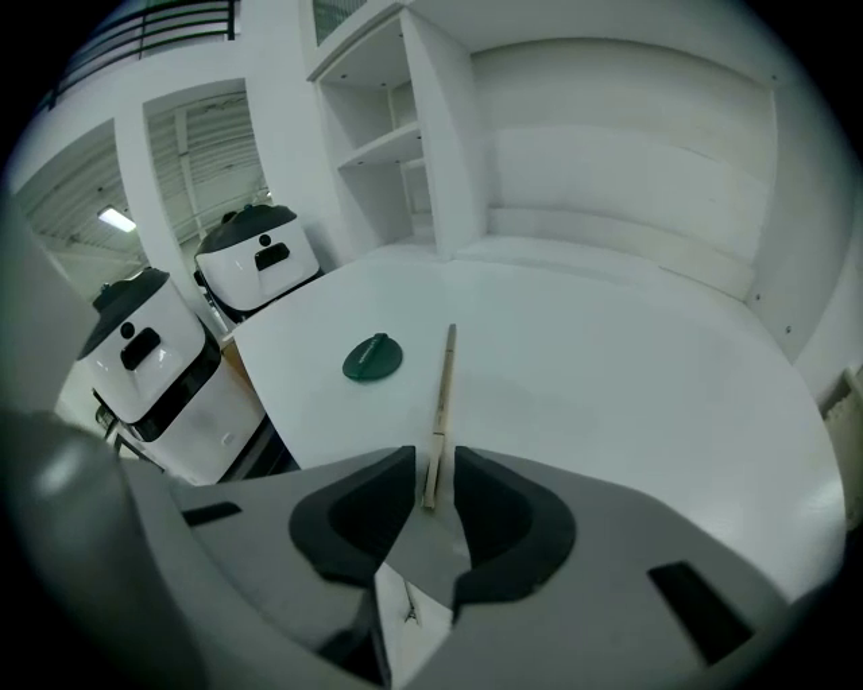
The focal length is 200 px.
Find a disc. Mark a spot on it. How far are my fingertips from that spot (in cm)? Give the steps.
Where the fingertips would meet: pixel (420, 442), depth ≈ 10.7 cm
Disc: pixel (371, 359), depth ≈ 17.0 cm
Ahead = object depth - fingertip depth = 17.0 - 10.7 = 6.3 cm
Right of the fingertips ≈ -4.6 cm
Down from the fingertips ≈ -4.2 cm
Total distance = √(ahead² + right² + down²) = √(6.3² + (-4.6)² + (-4.2)²) = 8.9 cm
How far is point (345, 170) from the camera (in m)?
0.384
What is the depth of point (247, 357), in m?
0.228
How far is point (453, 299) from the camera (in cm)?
25.3
